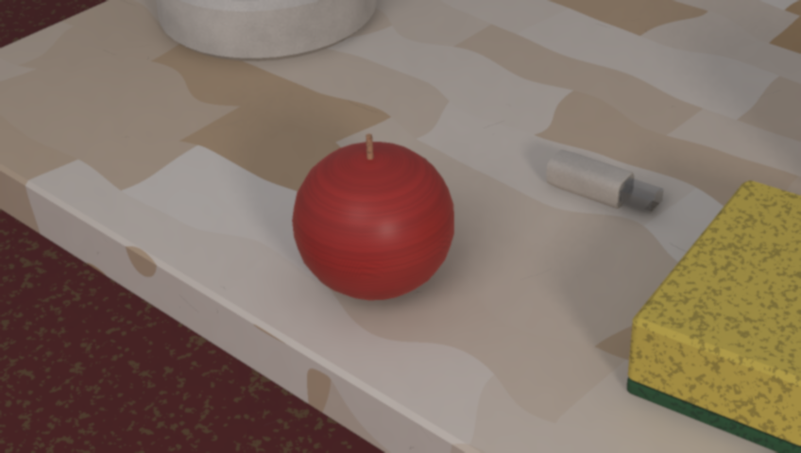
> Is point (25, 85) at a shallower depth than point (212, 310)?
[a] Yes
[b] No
[b]
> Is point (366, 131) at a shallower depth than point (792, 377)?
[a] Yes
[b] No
[b]
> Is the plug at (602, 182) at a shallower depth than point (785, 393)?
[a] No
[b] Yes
[a]
